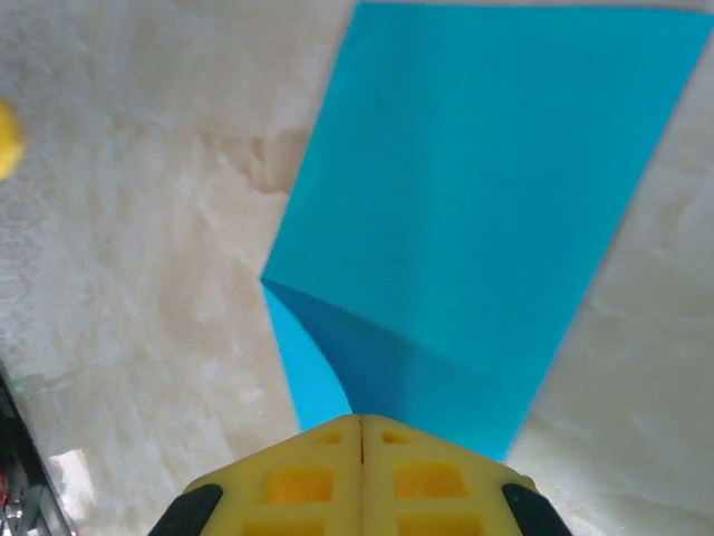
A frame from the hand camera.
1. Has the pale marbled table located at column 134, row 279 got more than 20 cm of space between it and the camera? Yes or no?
yes
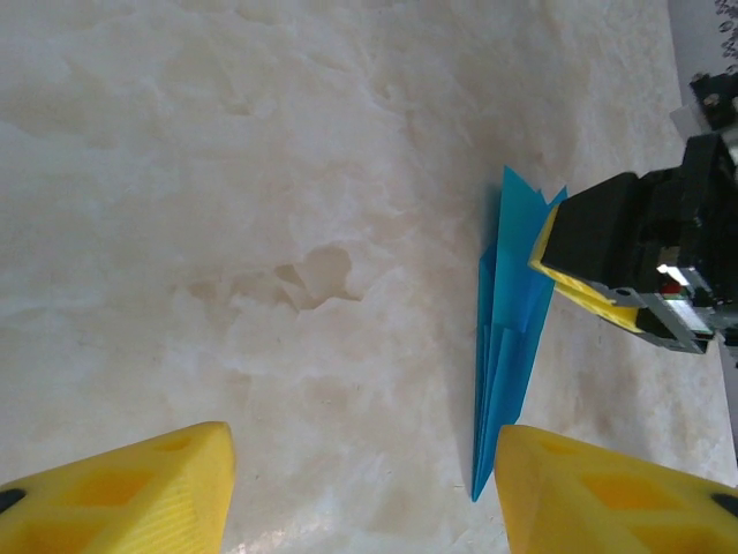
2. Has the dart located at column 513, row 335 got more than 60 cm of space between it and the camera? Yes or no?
no
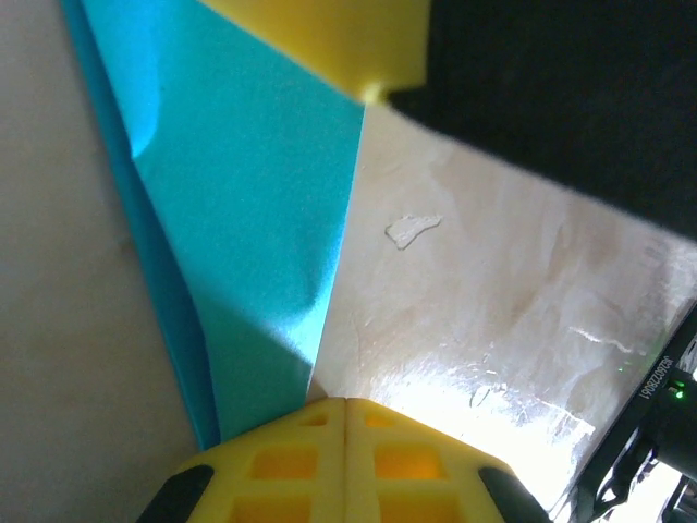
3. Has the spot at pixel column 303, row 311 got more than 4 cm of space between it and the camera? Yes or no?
yes
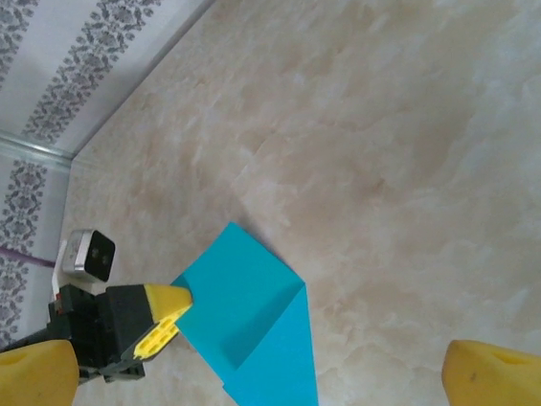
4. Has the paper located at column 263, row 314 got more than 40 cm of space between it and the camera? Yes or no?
no
